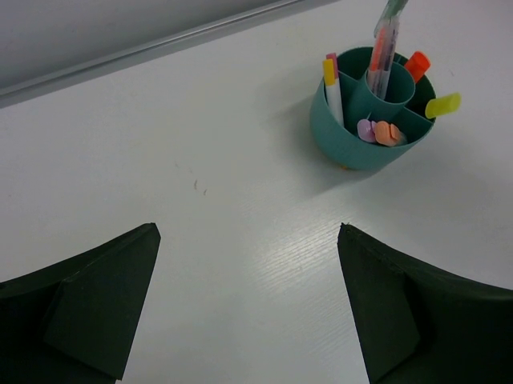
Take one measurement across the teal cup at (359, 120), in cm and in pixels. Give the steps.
Physical size ~ 14.1 cm
Endpoints: (327, 156), (406, 70)
Size in pixels = sqrt((406 - 327)**2 + (156 - 70)**2) = 117 px
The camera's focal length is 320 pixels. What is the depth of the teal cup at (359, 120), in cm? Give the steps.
Distance from the camera = focal length * physical size / size in pixels = 320 * 14.1 / 117 = 38.6 cm
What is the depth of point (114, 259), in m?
0.106
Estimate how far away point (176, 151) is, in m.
0.436
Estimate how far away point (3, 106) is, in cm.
44.4
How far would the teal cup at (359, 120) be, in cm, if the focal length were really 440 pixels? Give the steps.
Distance from the camera = focal length * physical size / size in pixels = 440 * 14.1 / 117 = 53.0 cm
